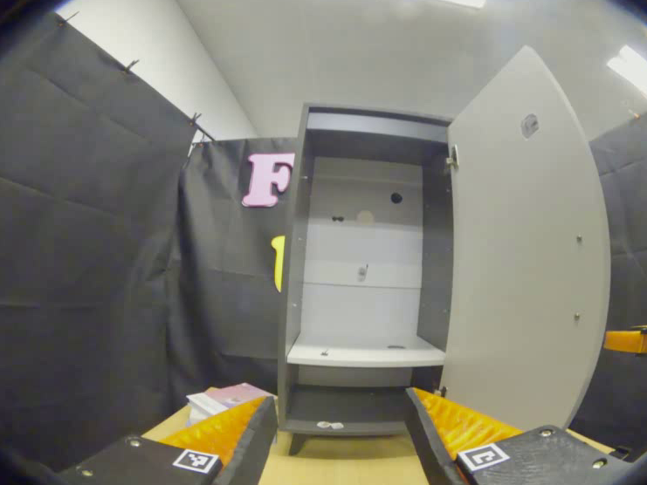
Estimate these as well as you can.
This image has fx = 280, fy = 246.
Q: What's the depth to the spot at (x=106, y=289) (m)?
A: 0.801 meters
Q: How do the spot at (x=407, y=351) and the spot at (x=252, y=372) compare, which is closer to the camera?
A: the spot at (x=407, y=351)
Q: From where this photo was taken, how far away is the spot at (x=217, y=365) (m)?
A: 1.118 meters
Q: From this vantage point, how far off is the spot at (x=499, y=328) (m)?
A: 0.373 meters
Q: Estimate the distance that separates the spot at (x=499, y=328) and the spot at (x=106, y=289). I need it in m.
A: 1.190 meters
